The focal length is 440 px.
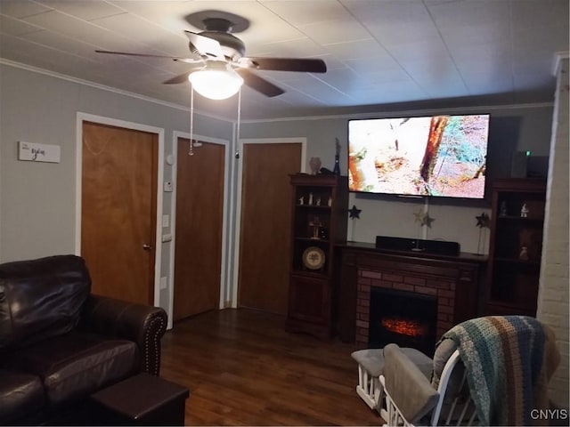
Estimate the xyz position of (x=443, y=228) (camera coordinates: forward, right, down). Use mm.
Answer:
(4277, 1538, 142)

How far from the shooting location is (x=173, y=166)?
446 cm

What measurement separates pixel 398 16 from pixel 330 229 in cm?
261

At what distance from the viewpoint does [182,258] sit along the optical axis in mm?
4738

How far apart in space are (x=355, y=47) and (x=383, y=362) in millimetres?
2036

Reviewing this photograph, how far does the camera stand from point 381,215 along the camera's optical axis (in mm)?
4562

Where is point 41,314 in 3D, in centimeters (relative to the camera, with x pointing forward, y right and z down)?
(290, -160, 66)

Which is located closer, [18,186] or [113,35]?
[113,35]

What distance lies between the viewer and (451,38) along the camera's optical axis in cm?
232

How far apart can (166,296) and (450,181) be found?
297 centimetres

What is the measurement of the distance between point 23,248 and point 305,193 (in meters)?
2.63

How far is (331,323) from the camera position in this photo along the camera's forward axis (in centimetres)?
443

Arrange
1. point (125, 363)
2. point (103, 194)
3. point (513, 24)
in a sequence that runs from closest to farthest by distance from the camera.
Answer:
point (513, 24) → point (125, 363) → point (103, 194)

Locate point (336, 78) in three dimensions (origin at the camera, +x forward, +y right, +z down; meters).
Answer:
(3.19, 0.37, -0.97)

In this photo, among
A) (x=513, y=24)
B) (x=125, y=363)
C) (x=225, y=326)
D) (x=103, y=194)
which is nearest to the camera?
(x=513, y=24)

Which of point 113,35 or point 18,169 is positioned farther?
point 18,169

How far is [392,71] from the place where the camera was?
2986 mm

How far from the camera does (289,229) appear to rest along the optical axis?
5.10 m

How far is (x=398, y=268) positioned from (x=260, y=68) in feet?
8.40

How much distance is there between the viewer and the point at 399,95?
12.3 feet

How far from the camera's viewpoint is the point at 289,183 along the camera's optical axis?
506 cm

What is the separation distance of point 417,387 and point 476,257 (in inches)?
81.8

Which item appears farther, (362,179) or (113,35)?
(362,179)
